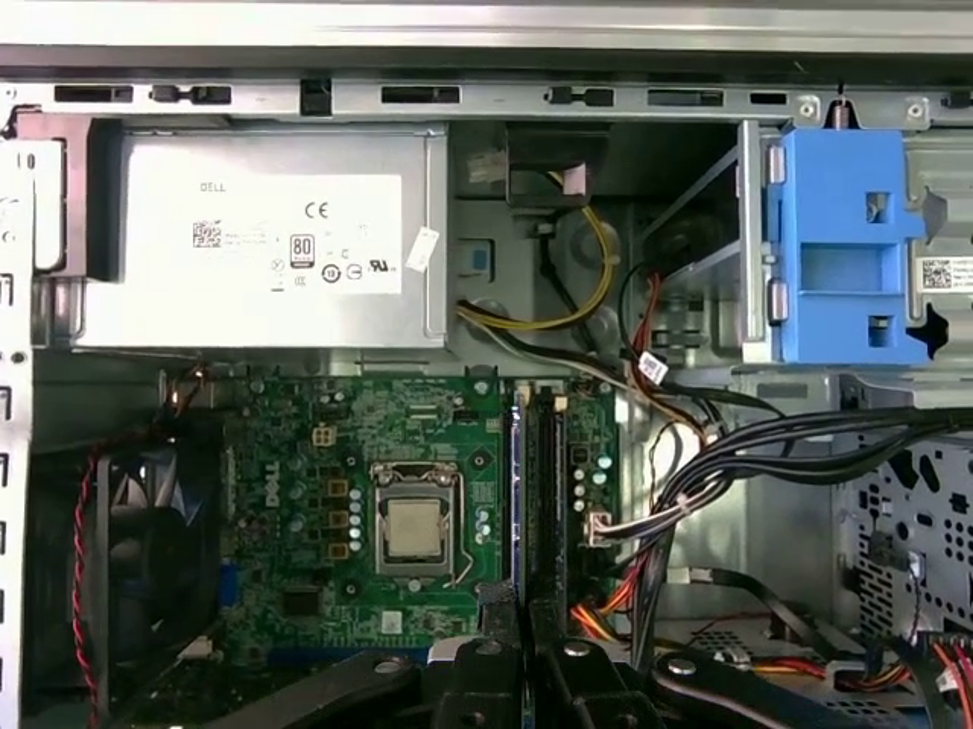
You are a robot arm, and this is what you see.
Would you mind estimating how wide the CPU socket near (414, 492) is?
a) 10 centimetres b) 4 centimetres c) 7 centimetres d) 3 centimetres
b) 4 centimetres
Sanity check: how long is the CPU socket near (414, 492) really?
a) 12 centimetres b) 6 centimetres c) 3 centimetres
b) 6 centimetres
